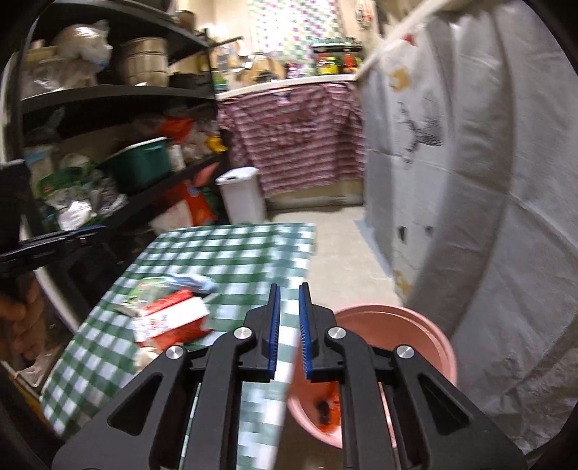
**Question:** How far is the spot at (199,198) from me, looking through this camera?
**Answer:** 105.4 cm.

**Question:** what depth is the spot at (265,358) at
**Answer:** 6.9 cm or so.

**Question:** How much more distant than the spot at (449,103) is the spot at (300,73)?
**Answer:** Approximately 118.7 cm.

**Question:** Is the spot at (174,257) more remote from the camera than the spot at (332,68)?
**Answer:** no

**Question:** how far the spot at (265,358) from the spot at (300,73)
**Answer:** Best guess: 195.6 cm.

